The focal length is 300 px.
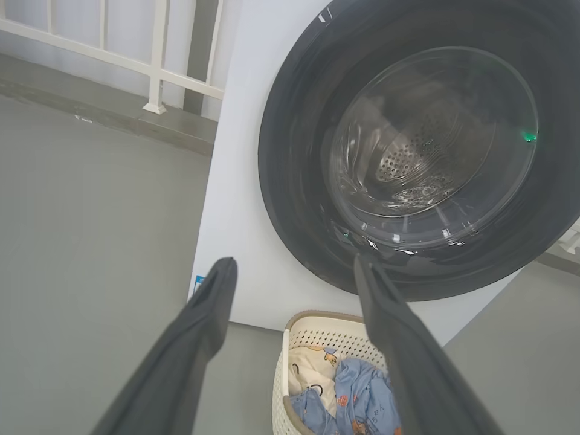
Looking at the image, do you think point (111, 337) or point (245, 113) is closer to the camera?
point (245, 113)

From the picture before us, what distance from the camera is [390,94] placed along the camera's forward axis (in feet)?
1.267

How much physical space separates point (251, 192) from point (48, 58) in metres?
1.175

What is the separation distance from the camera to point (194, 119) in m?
1.112

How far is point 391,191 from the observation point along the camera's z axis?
19.42 inches

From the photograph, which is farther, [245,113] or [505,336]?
[505,336]

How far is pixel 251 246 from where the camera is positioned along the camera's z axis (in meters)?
0.511

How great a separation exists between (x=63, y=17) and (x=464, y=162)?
1269 millimetres

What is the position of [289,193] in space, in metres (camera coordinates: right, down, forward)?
(-0.001, -0.033, 0.411)

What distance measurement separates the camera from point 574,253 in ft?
4.412

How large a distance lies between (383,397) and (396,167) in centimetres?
40.9

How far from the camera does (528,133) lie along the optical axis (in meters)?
0.382

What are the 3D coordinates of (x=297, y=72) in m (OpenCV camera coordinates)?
(0.008, -0.156, 0.317)

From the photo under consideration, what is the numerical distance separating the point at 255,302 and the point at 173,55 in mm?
907

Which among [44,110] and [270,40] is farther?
[44,110]

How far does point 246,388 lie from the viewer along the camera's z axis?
55.7 centimetres

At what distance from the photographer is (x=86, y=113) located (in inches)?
41.96
